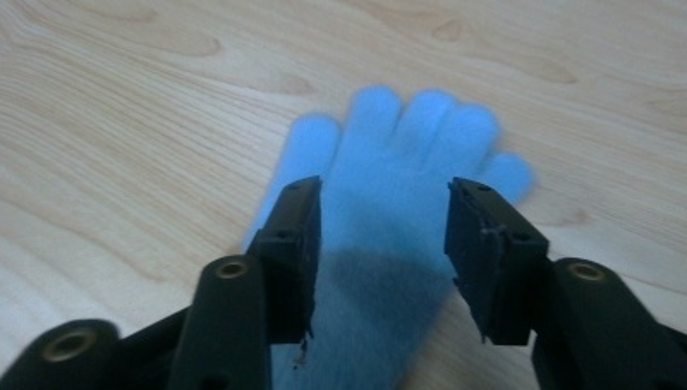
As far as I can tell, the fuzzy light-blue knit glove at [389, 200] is 0.114 m from the camera.
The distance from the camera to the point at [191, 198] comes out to 0.144 m.
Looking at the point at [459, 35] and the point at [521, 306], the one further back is the point at [459, 35].
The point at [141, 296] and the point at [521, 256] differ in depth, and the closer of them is the point at [521, 256].
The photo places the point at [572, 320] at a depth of 0.057 m.
